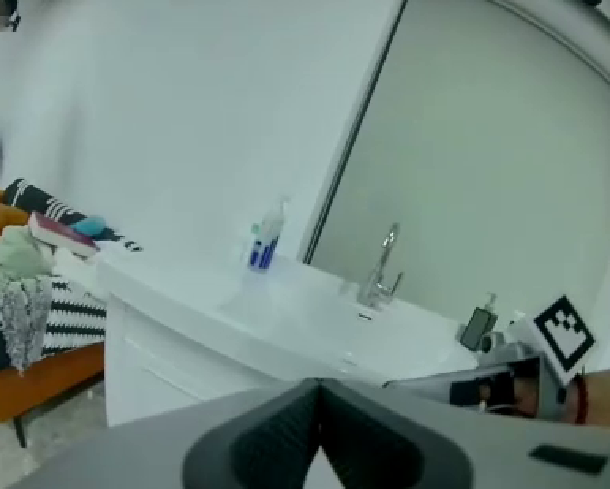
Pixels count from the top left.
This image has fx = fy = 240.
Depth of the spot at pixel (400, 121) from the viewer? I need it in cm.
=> 90.8 cm
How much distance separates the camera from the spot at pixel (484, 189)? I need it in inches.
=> 33.5 in
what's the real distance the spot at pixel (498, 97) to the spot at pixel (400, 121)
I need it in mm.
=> 516 mm
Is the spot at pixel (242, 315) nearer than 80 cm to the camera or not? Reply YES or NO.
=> YES
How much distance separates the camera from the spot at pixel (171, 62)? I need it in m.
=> 0.898 m
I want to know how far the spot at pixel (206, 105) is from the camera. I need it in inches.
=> 33.9 in
